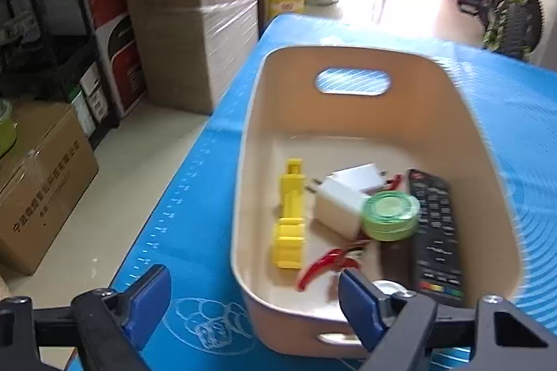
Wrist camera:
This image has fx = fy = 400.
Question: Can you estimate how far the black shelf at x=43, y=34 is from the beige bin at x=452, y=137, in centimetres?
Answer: 90.7 centimetres

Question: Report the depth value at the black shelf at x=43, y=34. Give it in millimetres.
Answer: 821 millimetres

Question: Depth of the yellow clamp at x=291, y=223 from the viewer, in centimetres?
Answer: 34.1 centimetres

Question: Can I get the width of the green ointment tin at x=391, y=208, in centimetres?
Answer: 4.9 centimetres

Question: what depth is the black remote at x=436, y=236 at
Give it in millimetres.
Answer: 320 millimetres

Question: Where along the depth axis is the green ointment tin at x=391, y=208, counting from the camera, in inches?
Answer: 12.6 inches

